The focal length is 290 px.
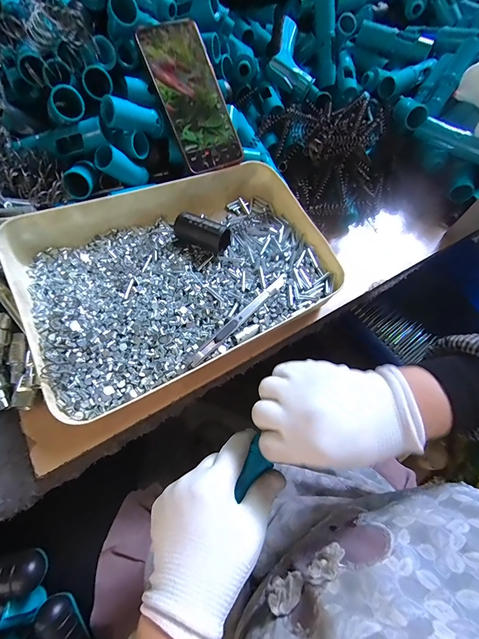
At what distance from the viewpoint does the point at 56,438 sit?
0.930 ft

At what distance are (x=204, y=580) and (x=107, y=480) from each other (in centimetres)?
32.8

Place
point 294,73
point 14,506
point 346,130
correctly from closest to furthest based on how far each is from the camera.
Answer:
point 14,506 → point 346,130 → point 294,73

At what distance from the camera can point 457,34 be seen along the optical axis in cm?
44.9

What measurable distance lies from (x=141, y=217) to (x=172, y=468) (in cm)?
67.2

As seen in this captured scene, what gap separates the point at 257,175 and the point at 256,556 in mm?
418

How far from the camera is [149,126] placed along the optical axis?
1.130ft

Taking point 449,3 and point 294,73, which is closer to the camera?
point 294,73

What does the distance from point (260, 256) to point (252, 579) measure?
1.206 feet

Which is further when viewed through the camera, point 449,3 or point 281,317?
point 449,3

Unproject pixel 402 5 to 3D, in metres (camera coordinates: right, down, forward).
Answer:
(0.311, -0.601, 0.557)

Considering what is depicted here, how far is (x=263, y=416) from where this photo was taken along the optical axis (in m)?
0.235

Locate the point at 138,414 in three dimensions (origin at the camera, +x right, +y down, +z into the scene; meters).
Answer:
(-0.102, 0.096, 0.296)

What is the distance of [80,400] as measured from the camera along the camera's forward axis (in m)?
0.259

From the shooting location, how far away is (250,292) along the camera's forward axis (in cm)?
32.8

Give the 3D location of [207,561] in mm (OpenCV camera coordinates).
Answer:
(-22, 164, 197)

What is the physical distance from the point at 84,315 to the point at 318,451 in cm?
24.5

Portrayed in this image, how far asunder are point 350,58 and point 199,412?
82.5 cm

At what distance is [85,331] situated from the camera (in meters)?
0.279

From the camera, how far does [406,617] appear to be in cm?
16.4

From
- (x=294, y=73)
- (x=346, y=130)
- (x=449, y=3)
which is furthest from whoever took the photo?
(x=449, y=3)

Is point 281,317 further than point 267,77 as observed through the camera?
No

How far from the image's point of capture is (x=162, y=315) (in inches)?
11.85
